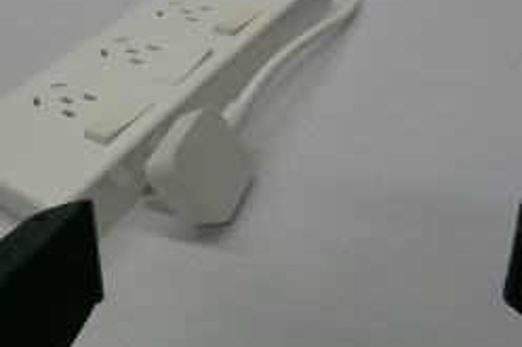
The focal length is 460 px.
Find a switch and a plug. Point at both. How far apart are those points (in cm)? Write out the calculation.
Switch: pixel (232, 24), depth ≈ 23.0 cm
Plug: pixel (196, 169), depth ≈ 16.2 cm
Gap in the image plane ≈ 7.7 cm
Depth gap = 23.0 - 16.2 = 6.8 cm
Distance = √(gap in the image plane² + depth gap²) = √(7.7² + 6.8²) = 10.3 cm
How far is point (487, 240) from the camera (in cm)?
15.8
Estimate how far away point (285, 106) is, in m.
0.224
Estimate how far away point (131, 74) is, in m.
0.215
